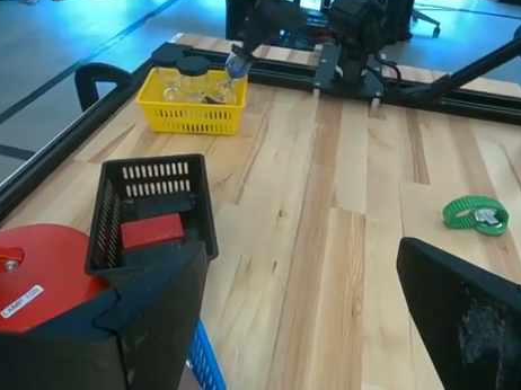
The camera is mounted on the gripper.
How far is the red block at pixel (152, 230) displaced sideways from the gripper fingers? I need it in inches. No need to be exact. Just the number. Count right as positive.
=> -5
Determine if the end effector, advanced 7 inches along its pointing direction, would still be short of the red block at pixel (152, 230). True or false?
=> true
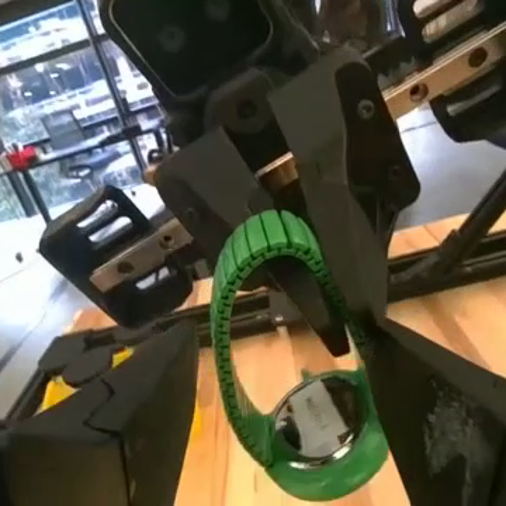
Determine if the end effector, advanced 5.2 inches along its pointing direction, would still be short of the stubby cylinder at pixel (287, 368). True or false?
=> true
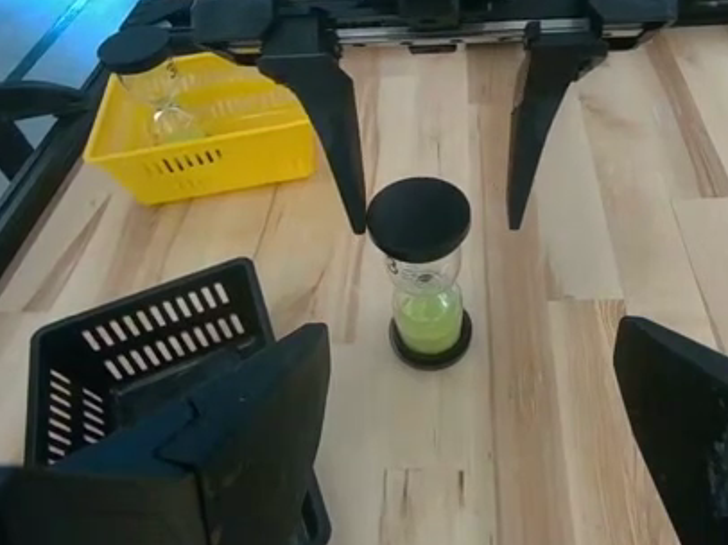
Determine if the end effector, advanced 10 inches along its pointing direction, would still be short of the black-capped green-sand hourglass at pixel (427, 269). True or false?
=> false
